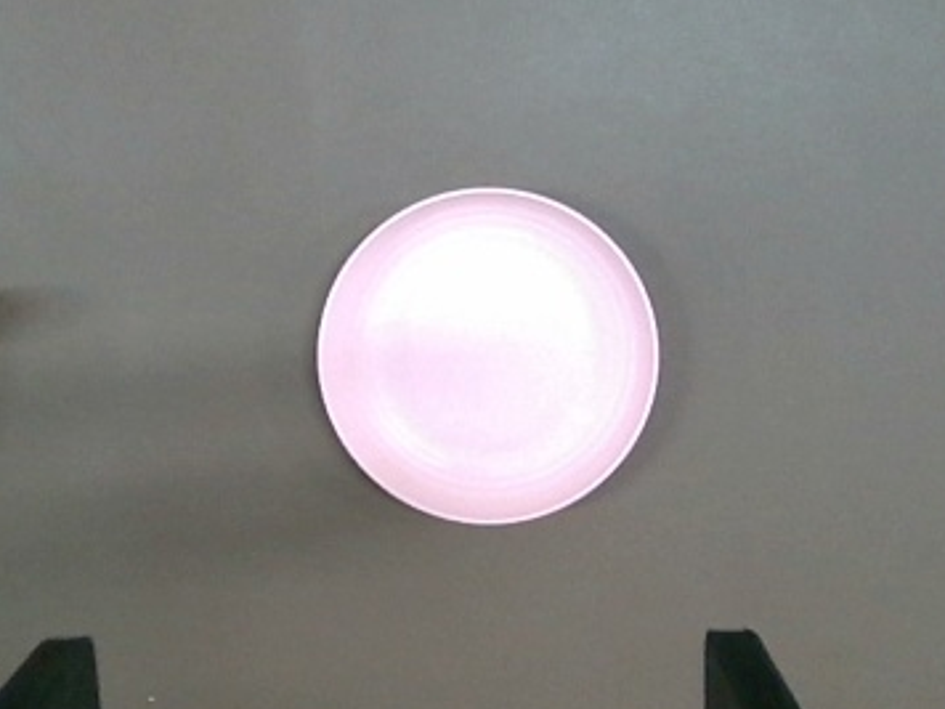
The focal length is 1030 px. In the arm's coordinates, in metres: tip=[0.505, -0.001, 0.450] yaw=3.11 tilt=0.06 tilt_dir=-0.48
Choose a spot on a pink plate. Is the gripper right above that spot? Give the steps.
Pink plate: pixel (484, 341)
Spot straight below the gripper: (486, 313)
Gap right in the image ≈ 0.000 m
Gap up in the image ≈ -0.017 m
Image right, in the arm's axes = (cos(yaw), sin(yaw)) = (cos(3.11), sin(3.11)) = (-1.000, 0.032)
Image up, in the arm's axes = (-sin(yaw), cos(yaw)) = (-0.032, -1.000)
Move = gap right · image right + gap up · image up = 0.000 · (-1.000, 0.032) + (-0.017) · (-0.032, -1.000) = (0.001, 0.017) m
Goal = tip + move = (0.505, -0.001) + (0.001, 0.017) = (0.506, 0.016) m
Distance to move = √(0.001² + 0.017²) = 0.017 m
Lined up (within 0.02 m)? 0.017 < 0.02, so yes
